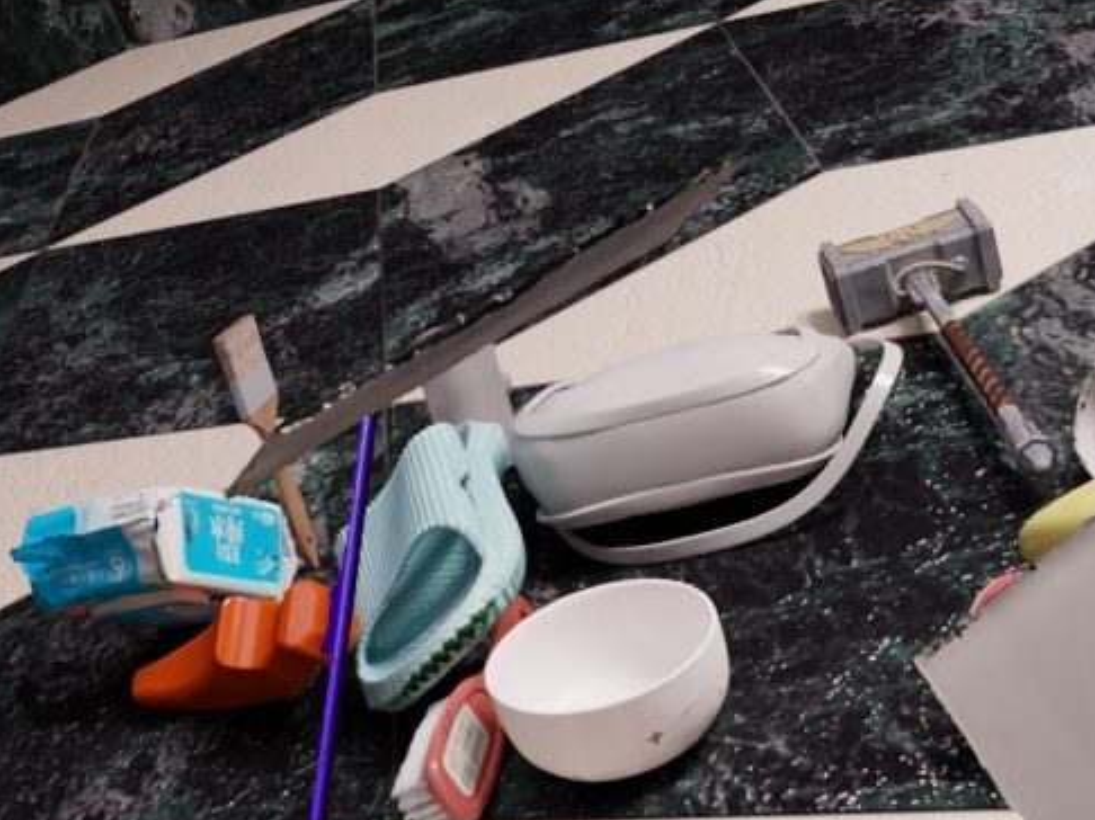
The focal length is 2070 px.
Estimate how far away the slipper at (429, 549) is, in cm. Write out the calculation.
Opposite edges: (432, 424), (432, 687)
Physical size across the line of sight ≈ 13.3 cm
Size in pixels = 687 - 424 = 263 px
Depth = focal length * physical size / size in pixels = 2070 * 13.3 / 263 = 104.7 cm
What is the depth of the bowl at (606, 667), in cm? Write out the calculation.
Opposite edges: (482, 676), (730, 676)
Physical size across the line of sight ≈ 10.8 cm
Size in pixels = 730 - 482 = 248 px
Depth = focal length * physical size / size in pixels = 2070 * 10.8 / 248 = 90.1 cm
